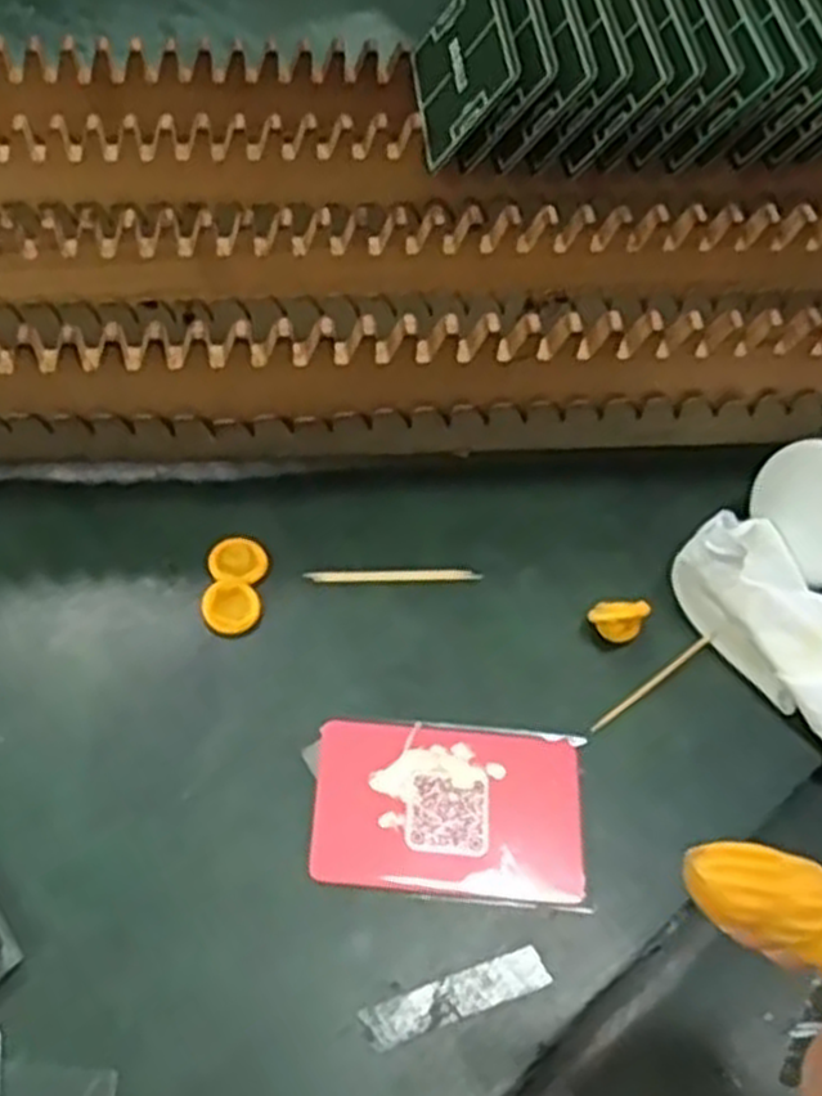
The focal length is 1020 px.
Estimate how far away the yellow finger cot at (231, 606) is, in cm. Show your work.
Edge pixels: (200, 609), (262, 609)
Actual size: about 2.2 cm
Size in pixels = 262 - 200 = 62 px
Depth = focal length * actual size / size in pixels = 1020 * 2.2 / 62 = 36.2 cm
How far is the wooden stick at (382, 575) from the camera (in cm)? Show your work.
Edge pixels: (304, 578), (479, 574)
Actual size: about 6.4 cm
Size in pixels = sqrt((479 - 304)^2 + (578 - 574)^2) = 175 px
Depth = focal length * actual size / size in pixels = 1020 * 6.4 / 175 = 37.3 cm
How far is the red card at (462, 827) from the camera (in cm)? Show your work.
Edge pixels: (313, 800), (581, 823)
Actual size: about 8.7 cm
Size in pixels = sqrt((581 - 313)^2 + (823 - 800)^2) = 269 px
Depth = focal length * actual size / size in pixels = 1020 * 8.7 / 269 = 33.0 cm
